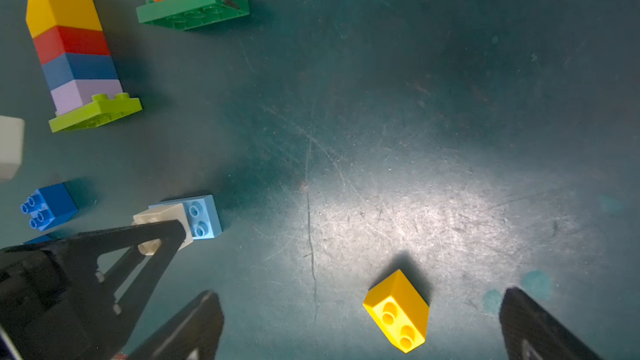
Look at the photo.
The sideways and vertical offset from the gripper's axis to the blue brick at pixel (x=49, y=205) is 12 in left and 3 in down.
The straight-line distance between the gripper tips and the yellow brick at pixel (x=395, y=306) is 4 in.
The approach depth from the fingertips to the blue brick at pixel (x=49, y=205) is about 6 in.
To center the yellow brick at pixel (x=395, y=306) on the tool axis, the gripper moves 1 in right and 3 in down.
